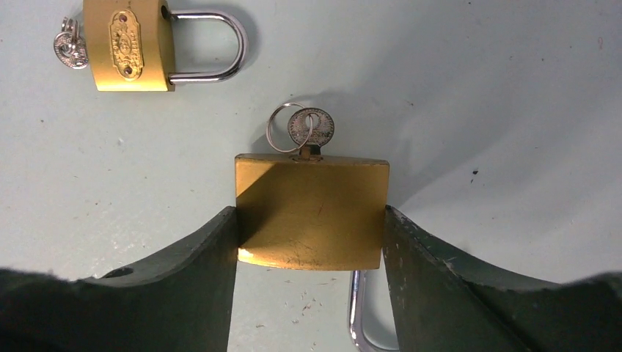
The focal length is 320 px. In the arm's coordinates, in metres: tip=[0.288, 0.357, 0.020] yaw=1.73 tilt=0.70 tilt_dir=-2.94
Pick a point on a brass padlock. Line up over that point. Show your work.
Brass padlock: at (311, 198)
Going straight down, the gripper lands at: (312, 213)
Error right in the picture ≈ 0.001 m
Error up in the picture ≈ 0.011 m
Picture right, in the arm's axes = (cos(yaw), sin(yaw)) = (cos(1.73), sin(1.73)) = (-0.159, 0.987)
Picture up, in the arm's axes = (-sin(yaw), cos(yaw)) = (-0.987, -0.159)
Move = error right · picture right + error up · picture up = 0.001 · (-0.159, 0.987) + 0.011 · (-0.987, -0.159) = (-0.011, -0.001) m
New position = tip + move = (0.288, 0.357) + (-0.011, -0.001) = (0.277, 0.356) m
Distance to move = √((-0.011)² + (-0.001)²) = 0.011 m
Lined up before moving (within 0.02 m)? 0.011 < 0.02, so yes
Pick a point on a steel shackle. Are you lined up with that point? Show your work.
Steel shackle: at (356, 316)
Going straight down, the gripper lands at: (312, 213)
Error right in the picture ≈ 0.024 m
Error up in the picture ≈ -0.060 m
Picture right, in the arm's axes = (cos(yaw), sin(yaw)) = (cos(1.73), sin(1.73)) = (-0.159, 0.987)
Picture up, in the arm's axes = (-sin(yaw), cos(yaw)) = (-0.987, -0.159)
Move = error right · picture right + error up · picture up = 0.024 · (-0.159, 0.987) + (-0.060) · (-0.987, -0.159) = (0.055, 0.033) m
New position = tip + move = (0.288, 0.357) + (0.055, 0.033) = (0.343, 0.390) m
Distance to move = √(0.055² + 0.033²) = 0.064 m
Lined up (within 0.02 m)? 0.064 ≥ 0.02, so no
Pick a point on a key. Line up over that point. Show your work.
Key: at (310, 129)
Going straight down, the gripper lands at: (312, 213)
Error right in the picture ≈ -0.001 m
Error up in the picture ≈ 0.039 m
Picture right, in the arm's axes = (cos(yaw), sin(yaw)) = (cos(1.73), sin(1.73)) = (-0.159, 0.987)
Picture up, in the arm's axes = (-sin(yaw), cos(yaw)) = (-0.987, -0.159)
Move = error right · picture right + error up · picture up = -0.001 · (-0.159, 0.987) + 0.039 · (-0.987, -0.159) = (-0.038, -0.007) m
New position = tip + move = (0.288, 0.357) + (-0.038, -0.007) = (0.250, 0.350) m
Distance to move = √((-0.038)² + (-0.007)²) = 0.039 m
Lined up before moving (within 0.02 m)? 0.039 ≥ 0.02, so no
